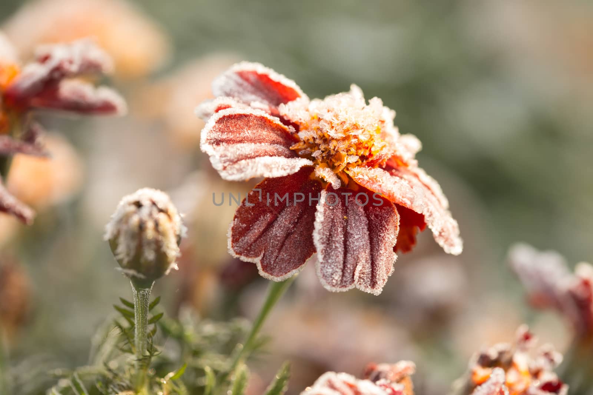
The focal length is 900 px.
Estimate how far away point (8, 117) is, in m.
0.164
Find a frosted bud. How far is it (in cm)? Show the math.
Location: (145, 235)
Opposite edges: (145, 285), (146, 187)
Size in pixels = √((146 − 145)² + (285 − 187)²) = 98 px
Physical size ≈ 1.3 cm
Depth = focal length × physical size / size in pixels = 900 × 1.3 / 98 = 11.9 cm
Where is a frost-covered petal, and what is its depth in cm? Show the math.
Location: (415, 199)
Opposite edges: (359, 166), (462, 243)
Size in pixels = √((462 − 359)² + (243 − 166)²) = 129 px
Physical size ≈ 2.0 cm
Depth = focal length × physical size / size in pixels = 900 × 2.0 / 129 = 14.0 cm
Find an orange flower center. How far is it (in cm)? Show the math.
Location: (341, 130)
Opposite edges: (281, 113), (396, 133)
Size in pixels = √((396 − 281)² + (133 − 113)²) = 117 px
Physical size ≈ 1.9 cm
Depth = focal length × physical size / size in pixels = 900 × 1.9 / 117 = 14.6 cm
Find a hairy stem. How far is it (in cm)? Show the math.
Location: (257, 324)
Opposite edges: (219, 384), (293, 276)
Size in pixels = √((293 − 219)² + (384 − 276)²) = 131 px
Physical size ≈ 2.2 cm
Depth = focal length × physical size / size in pixels = 900 × 2.2 / 131 = 15.1 cm
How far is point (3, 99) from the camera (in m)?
0.163
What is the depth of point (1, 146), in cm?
15.0
